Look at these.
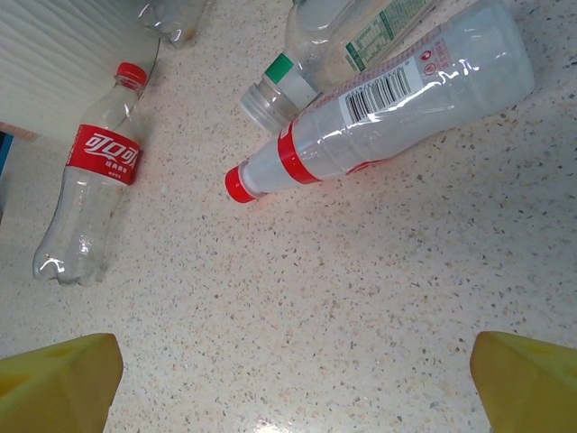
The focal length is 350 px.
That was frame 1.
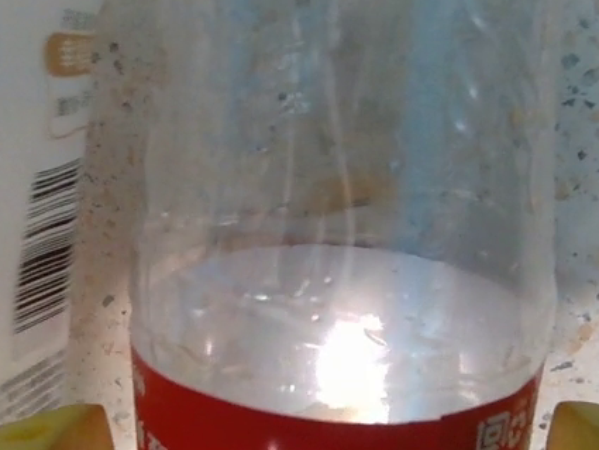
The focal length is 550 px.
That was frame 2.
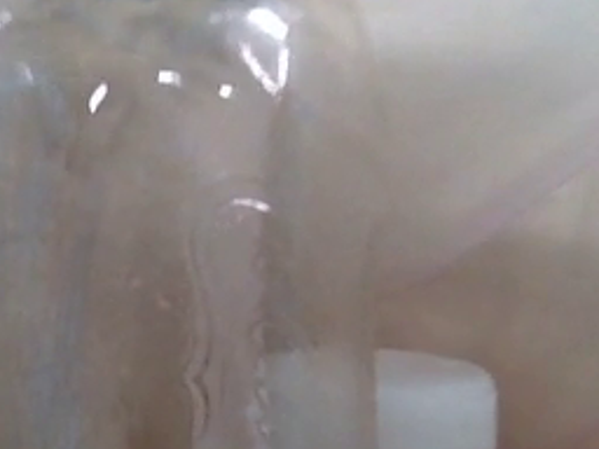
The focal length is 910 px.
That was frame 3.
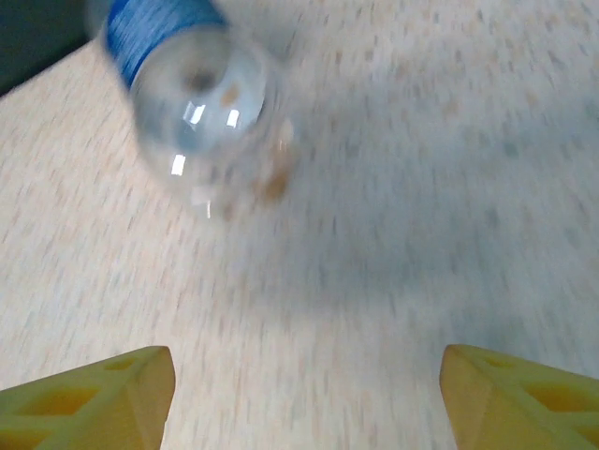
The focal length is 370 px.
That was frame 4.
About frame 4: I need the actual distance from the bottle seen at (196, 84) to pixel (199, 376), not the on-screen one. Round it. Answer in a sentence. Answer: Taking depth into account, the bottle seen at (196, 84) and pixel (199, 376) are 12 cm apart.
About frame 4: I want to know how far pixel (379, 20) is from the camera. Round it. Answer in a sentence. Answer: The range from the camera to pixel (379, 20) is 17 cm.
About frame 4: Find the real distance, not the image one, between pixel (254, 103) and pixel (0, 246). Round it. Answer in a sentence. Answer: Taking depth into account, pixel (254, 103) and pixel (0, 246) are 21 cm apart.
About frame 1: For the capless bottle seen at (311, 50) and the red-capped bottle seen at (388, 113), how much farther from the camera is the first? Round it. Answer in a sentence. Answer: Subtracting the depth of the red-capped bottle seen at (388, 113) from that of the capless bottle seen at (311, 50) gives 5 cm.
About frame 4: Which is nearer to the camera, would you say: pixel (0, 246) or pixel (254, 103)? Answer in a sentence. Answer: In the depth comparison of pixel (0, 246) and pixel (254, 103), the closer one is pixel (254, 103).
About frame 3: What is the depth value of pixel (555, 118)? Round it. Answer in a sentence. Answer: The picture puts pixel (555, 118) at a depth of 13 cm.
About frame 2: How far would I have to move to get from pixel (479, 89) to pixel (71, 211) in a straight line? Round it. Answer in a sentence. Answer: In the real scene, pixel (479, 89) and pixel (71, 211) are separated by 9 cm, point to point.
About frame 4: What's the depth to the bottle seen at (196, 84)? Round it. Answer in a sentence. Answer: Judging by eye, the bottle seen at (196, 84) is 14 cm from the camera.
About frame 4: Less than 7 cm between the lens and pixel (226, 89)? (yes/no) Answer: no
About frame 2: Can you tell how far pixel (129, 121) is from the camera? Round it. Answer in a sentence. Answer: Looking through the camera, pixel (129, 121) is about 12 cm away.
